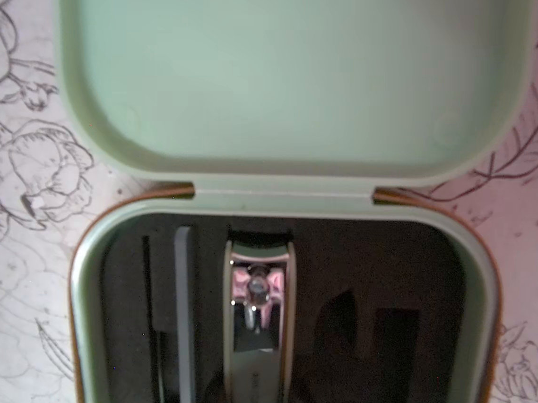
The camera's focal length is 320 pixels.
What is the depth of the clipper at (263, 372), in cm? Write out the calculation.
Actual size ≈ 1.9 cm
Edge pixels: (223, 372), (291, 372)
Size in pixels = 291 - 223 = 68 px
Depth = focal length × actual size / size in pixels = 320 × 1.9 / 68 = 8.9 cm
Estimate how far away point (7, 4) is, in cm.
8.7
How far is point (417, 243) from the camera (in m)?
0.083
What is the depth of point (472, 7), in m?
0.076
